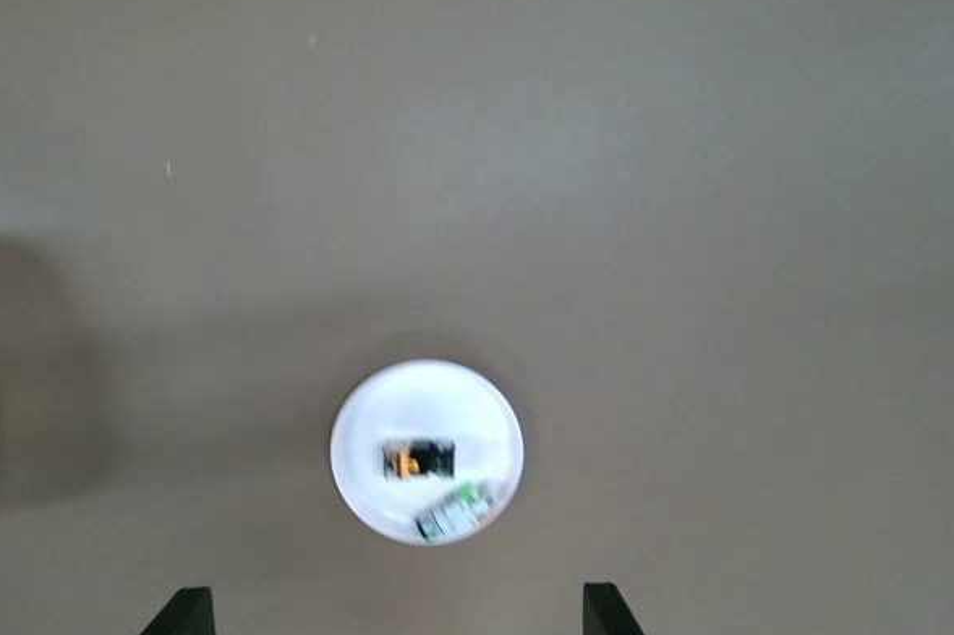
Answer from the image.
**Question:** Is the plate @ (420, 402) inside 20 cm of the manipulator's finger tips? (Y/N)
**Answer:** N.

